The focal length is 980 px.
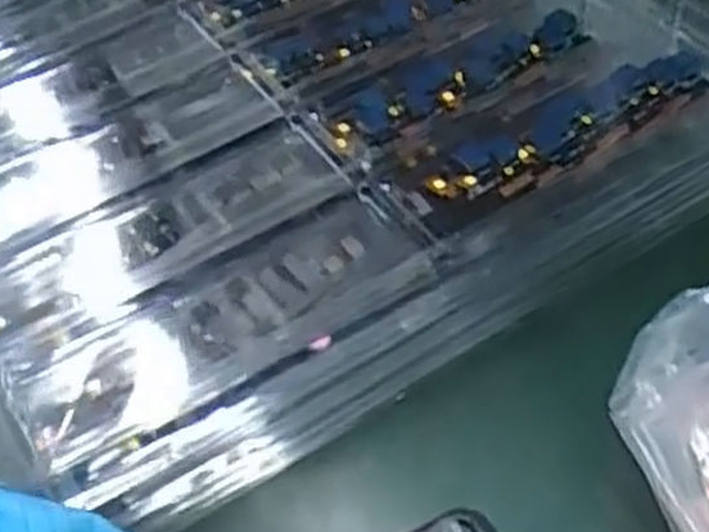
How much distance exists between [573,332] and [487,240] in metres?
0.044

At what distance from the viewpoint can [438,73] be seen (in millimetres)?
342

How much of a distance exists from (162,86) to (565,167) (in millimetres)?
146

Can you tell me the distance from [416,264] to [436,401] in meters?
0.047

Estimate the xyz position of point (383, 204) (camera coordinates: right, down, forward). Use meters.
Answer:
(0.009, -0.019, 0.301)

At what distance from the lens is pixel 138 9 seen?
0.375 m

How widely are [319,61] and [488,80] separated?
61mm

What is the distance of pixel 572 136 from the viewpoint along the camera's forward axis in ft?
1.052

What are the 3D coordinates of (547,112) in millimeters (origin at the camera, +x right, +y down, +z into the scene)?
(63, -50, 325)

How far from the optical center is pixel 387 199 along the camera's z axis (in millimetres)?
301

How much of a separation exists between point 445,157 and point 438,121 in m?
0.018

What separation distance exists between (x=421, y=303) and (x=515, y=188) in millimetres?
50

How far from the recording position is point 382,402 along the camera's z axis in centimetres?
29.6

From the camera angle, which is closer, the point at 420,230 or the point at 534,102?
the point at 420,230

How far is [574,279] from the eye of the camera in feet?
0.995

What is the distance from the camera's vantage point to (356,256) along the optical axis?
0.956ft

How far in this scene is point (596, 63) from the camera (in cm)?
33.9

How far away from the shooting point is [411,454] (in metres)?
0.311

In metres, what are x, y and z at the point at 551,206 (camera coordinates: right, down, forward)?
(0.059, -0.018, 0.299)
